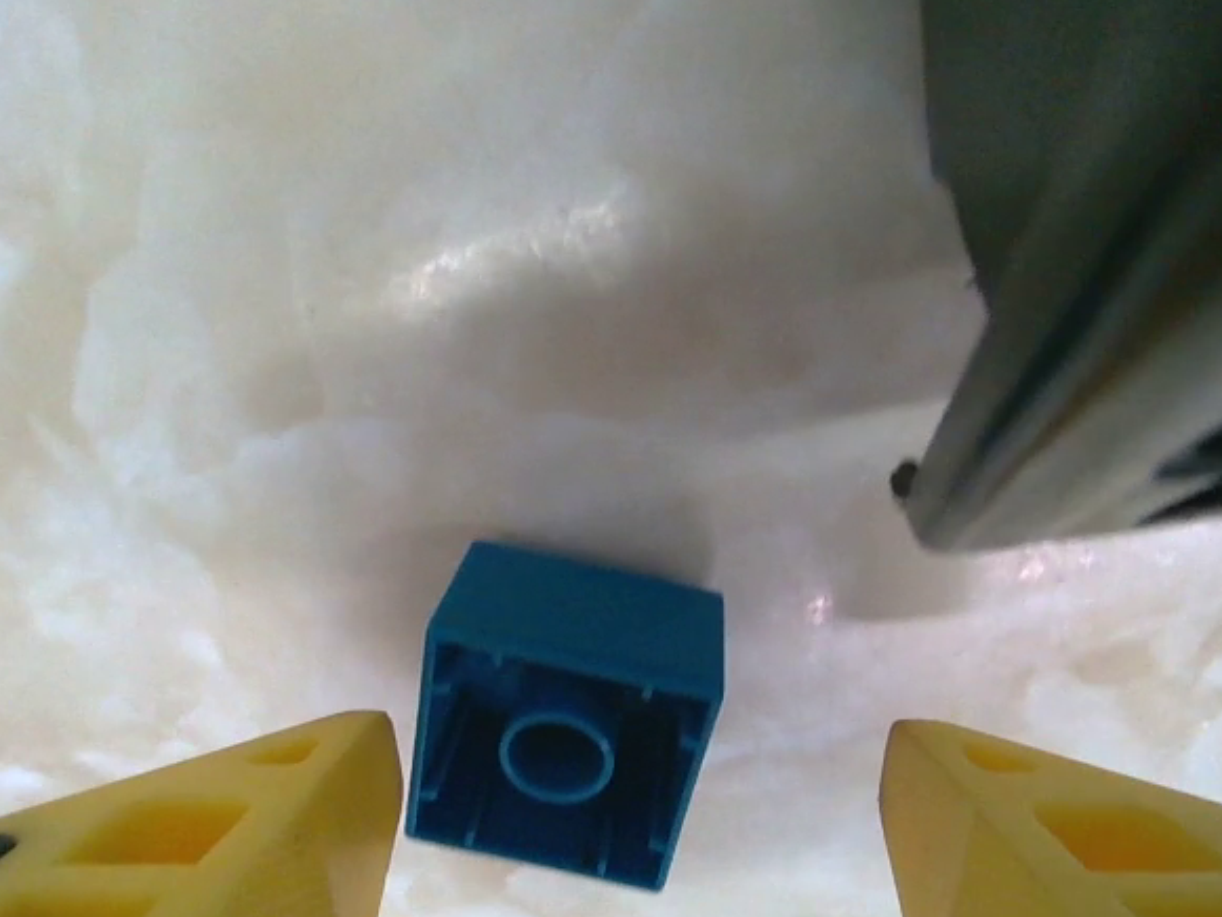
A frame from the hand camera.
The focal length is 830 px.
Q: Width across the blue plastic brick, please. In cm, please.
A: I'd put it at 3.1 cm.
